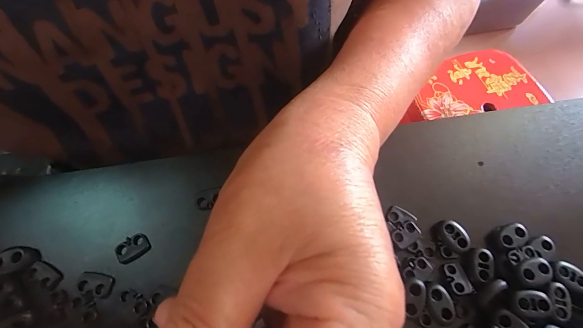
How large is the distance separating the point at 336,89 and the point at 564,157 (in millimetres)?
198

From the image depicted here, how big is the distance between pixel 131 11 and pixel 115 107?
6.3cm

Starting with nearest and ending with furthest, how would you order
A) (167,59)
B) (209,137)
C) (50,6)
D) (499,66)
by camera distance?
1. (50,6)
2. (167,59)
3. (209,137)
4. (499,66)

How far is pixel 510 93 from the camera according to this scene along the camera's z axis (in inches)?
23.26

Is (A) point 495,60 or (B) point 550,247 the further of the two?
(A) point 495,60

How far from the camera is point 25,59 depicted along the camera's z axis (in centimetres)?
14.8

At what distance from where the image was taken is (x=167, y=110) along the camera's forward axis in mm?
197

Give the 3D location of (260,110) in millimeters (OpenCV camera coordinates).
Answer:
(-21, -36, 199)

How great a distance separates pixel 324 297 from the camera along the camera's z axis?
75mm

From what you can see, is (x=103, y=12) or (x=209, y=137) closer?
(x=103, y=12)

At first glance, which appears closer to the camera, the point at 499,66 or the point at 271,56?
the point at 271,56

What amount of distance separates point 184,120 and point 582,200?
27.3 centimetres

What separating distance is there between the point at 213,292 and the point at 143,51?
147mm

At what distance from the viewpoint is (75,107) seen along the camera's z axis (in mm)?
179

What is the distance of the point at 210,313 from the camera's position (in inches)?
3.13

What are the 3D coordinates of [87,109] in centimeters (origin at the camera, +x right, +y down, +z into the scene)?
(-12.7, -3.4, 18.4)

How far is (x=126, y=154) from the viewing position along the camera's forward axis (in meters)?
0.214

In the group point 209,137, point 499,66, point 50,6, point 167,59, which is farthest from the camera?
point 499,66

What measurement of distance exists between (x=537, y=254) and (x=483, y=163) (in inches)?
2.48

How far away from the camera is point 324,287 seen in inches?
3.01

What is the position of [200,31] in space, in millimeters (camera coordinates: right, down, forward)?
(-51, -74, 164)

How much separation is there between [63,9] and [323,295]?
17.3 cm

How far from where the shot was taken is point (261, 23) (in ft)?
0.506
